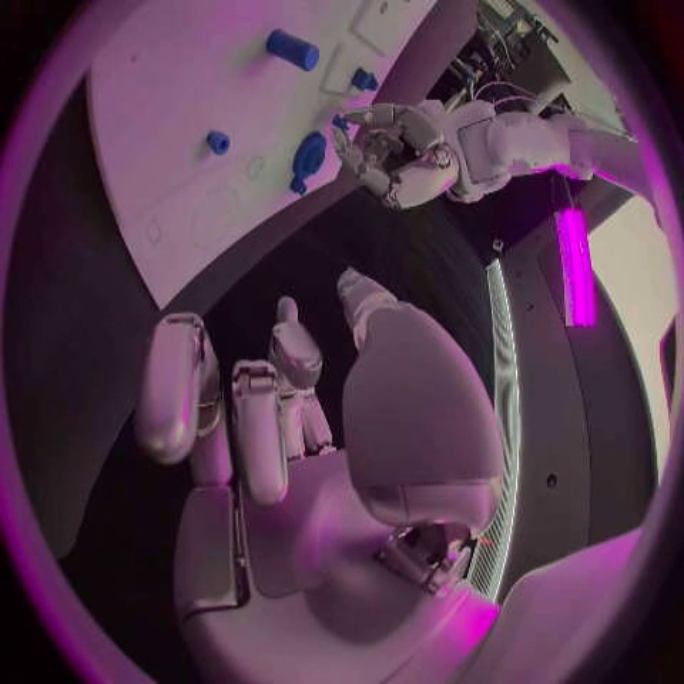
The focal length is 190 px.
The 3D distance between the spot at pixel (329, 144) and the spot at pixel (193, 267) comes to 26.0 cm.
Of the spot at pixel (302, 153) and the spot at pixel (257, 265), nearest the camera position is the spot at pixel (302, 153).
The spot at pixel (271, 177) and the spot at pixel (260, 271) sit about 17.9 cm from each other.
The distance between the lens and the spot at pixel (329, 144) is 25.6 cm.
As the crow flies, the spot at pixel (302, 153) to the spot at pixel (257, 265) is 20.7 cm.
